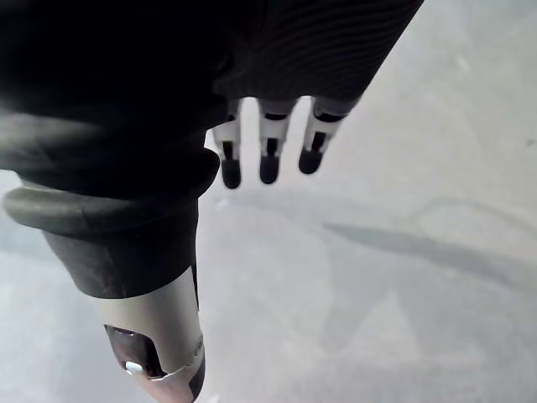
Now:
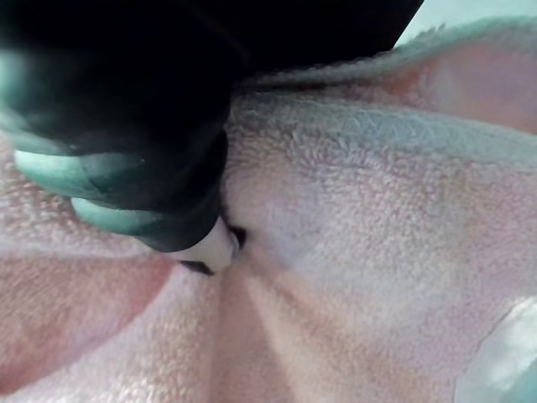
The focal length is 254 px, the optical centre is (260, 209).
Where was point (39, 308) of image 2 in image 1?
out of view
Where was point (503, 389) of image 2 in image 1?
out of view
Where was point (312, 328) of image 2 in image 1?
out of view
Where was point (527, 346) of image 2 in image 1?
out of view
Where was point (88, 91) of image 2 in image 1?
on the gripper
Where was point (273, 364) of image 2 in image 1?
out of view
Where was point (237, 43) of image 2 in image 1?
on the gripper
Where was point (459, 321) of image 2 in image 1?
out of view
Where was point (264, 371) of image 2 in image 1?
out of view
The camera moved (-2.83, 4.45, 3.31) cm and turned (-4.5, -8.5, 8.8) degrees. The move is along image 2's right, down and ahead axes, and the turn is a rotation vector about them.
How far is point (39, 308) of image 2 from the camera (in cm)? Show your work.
Same point in image 1: out of view, so can't triangulate
Estimated depth ≈ 8.2 cm
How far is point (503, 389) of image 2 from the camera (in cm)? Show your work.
Same point in image 1: out of view, so can't triangulate
Estimated depth ≈ 12.8 cm
